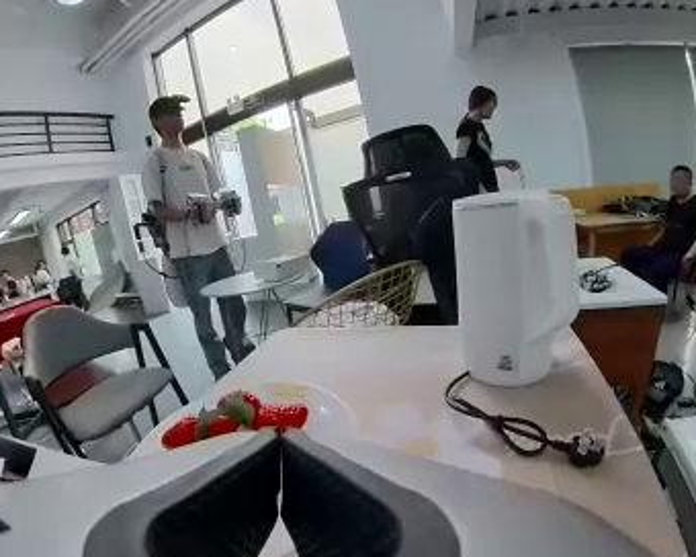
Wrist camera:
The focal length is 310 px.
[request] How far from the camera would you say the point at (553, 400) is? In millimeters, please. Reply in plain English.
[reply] The point at (553, 400) lies at roughly 375 millimeters from the camera.
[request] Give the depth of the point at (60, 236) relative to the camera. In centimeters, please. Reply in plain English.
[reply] Measured from the camera, the point at (60, 236) is 460.4 centimeters away.
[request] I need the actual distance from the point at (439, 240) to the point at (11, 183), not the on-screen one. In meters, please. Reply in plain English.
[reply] The Euclidean distance from the point at (439, 240) to the point at (11, 183) measures 5.714 meters.
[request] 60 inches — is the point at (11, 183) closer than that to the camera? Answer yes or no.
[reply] No
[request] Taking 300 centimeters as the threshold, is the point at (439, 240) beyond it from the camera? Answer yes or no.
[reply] No
